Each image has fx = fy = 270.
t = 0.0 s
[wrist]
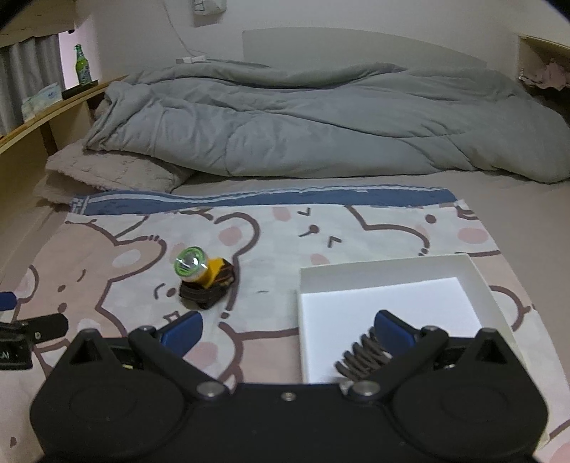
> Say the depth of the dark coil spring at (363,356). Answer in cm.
About 25.6 centimetres.
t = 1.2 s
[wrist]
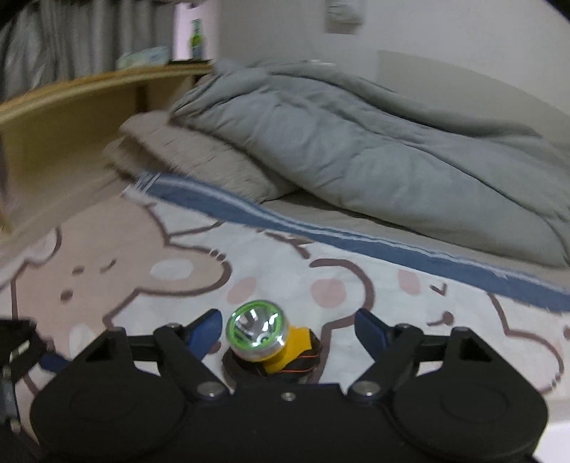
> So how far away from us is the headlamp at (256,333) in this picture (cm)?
About 19.5 centimetres.
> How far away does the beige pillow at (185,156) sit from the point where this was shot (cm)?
About 48.8 centimetres.
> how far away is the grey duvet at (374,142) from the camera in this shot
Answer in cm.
About 51.9 centimetres.
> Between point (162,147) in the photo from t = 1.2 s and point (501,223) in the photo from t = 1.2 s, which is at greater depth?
Point (162,147) in the photo from t = 1.2 s.
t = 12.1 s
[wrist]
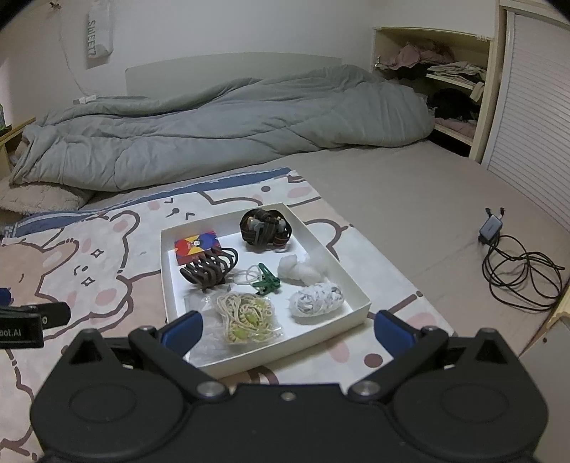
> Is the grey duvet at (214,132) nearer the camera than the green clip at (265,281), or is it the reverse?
The green clip.
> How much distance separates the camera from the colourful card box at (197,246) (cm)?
About 49.7 centimetres.
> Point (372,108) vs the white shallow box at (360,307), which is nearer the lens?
The white shallow box at (360,307).
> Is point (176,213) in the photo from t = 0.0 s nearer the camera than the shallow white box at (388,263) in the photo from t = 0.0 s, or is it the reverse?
The shallow white box at (388,263) in the photo from t = 0.0 s.
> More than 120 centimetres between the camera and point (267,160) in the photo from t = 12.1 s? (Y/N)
N.
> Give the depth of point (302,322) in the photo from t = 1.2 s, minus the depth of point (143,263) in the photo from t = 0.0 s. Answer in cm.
-16.1 centimetres.
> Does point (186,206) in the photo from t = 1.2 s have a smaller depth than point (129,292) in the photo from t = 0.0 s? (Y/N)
N.
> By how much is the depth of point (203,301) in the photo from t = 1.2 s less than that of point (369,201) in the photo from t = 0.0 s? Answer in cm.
22.9 centimetres.
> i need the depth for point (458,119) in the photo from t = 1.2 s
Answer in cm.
About 59.7 centimetres.
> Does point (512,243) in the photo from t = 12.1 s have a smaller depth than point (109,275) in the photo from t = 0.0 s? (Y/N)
N.
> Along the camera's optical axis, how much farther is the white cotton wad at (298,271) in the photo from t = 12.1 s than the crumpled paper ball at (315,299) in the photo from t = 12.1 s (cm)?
About 6.4 centimetres.
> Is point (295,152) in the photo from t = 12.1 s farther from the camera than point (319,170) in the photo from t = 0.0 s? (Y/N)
Y.
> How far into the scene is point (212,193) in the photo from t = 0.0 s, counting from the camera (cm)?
About 63.5 centimetres.
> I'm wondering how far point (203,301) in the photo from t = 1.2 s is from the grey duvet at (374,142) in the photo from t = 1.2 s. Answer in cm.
About 46.0 centimetres.
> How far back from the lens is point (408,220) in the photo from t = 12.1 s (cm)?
About 62.7 centimetres.
